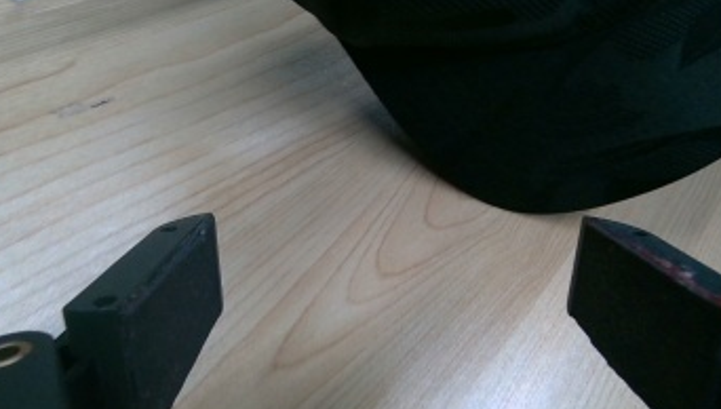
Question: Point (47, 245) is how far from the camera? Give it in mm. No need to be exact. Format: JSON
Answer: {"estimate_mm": 127}

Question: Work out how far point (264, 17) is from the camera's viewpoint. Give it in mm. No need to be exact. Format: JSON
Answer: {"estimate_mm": 207}

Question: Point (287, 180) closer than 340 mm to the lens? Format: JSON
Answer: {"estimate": true}

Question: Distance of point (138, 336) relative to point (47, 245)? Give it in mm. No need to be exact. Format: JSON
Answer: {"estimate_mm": 88}

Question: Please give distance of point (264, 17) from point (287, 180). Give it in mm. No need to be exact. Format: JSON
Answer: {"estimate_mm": 89}

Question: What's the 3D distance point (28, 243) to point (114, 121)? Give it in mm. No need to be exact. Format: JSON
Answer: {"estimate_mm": 50}

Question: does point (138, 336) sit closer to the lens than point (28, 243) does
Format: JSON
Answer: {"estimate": true}

